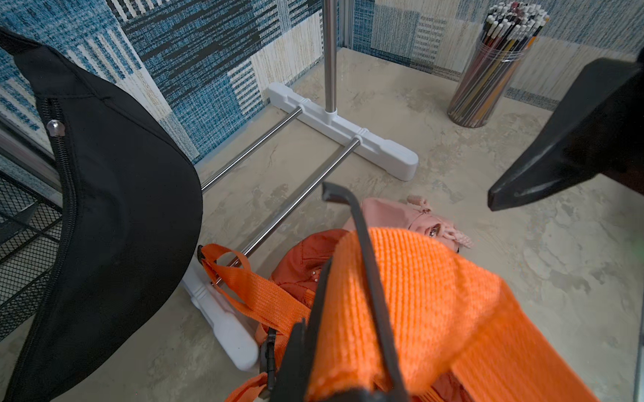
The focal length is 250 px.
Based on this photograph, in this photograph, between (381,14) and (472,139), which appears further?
(381,14)

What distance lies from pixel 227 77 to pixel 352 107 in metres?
0.294

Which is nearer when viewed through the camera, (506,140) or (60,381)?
(60,381)

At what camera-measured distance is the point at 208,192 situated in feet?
1.625

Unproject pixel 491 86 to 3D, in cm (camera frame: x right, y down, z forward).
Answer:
(31.3, -19.9, 47.0)

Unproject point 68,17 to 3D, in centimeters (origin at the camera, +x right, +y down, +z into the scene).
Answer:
(-33.4, -22.7, 30.7)

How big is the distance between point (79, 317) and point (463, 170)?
1.931ft

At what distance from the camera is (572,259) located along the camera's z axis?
0.382m

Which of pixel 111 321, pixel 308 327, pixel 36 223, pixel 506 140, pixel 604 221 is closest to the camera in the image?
pixel 308 327

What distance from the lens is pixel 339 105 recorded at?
62.0 cm

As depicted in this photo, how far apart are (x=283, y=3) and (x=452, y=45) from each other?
428 millimetres

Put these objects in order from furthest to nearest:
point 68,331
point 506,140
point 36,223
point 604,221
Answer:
point 506,140 → point 604,221 → point 36,223 → point 68,331

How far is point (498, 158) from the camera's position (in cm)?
49.4

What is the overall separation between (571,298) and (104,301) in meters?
0.574

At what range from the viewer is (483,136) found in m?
0.529

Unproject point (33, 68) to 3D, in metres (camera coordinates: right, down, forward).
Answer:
(-0.200, -0.086, 0.161)

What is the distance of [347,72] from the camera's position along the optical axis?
0.692m

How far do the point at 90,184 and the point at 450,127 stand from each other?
0.607 metres

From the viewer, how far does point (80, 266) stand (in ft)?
0.726

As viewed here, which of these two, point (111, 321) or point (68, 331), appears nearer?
point (68, 331)

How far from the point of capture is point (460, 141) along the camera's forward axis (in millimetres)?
525

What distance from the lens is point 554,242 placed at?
0.398 meters

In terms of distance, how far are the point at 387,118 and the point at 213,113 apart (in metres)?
0.394
